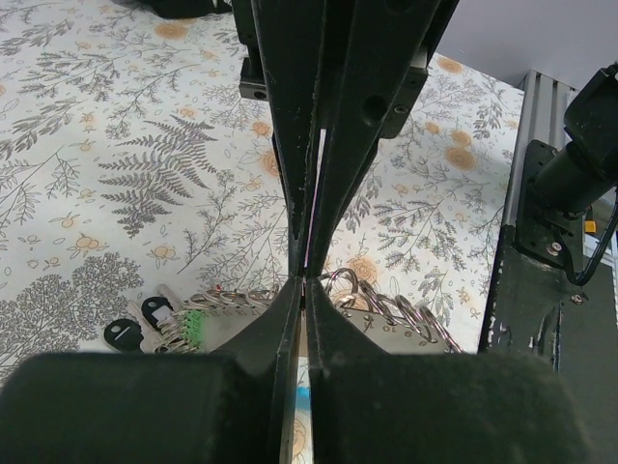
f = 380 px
Query: How far off is the spot at pixel (212, 34) from whoever took this picture?
Result: 20 inches
Query: What's the camera's distance to the spot at pixel (140, 272)?
Result: 11 inches
Query: From the viewpoint of this shot, is the spot at pixel (548, 265) under 36 inches away? True or false?
Result: True
Query: please estimate depth for the spot at pixel (129, 447)
Result: 1 inch
Query: What's the distance from my viewpoint to the spot at pixel (519, 317)?
Result: 13 inches
